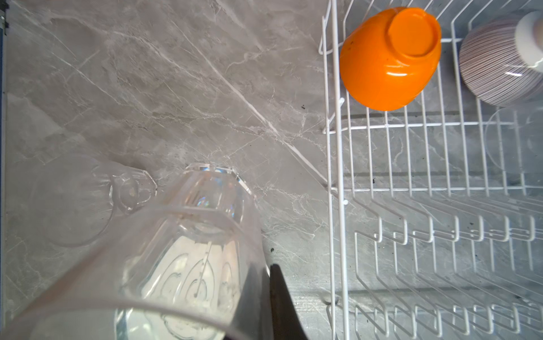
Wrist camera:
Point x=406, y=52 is 80 millimetres above the countertop.
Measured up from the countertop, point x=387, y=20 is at 76 millimetres.
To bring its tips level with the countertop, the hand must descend 177 millimetres.
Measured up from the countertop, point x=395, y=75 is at 70 millimetres.
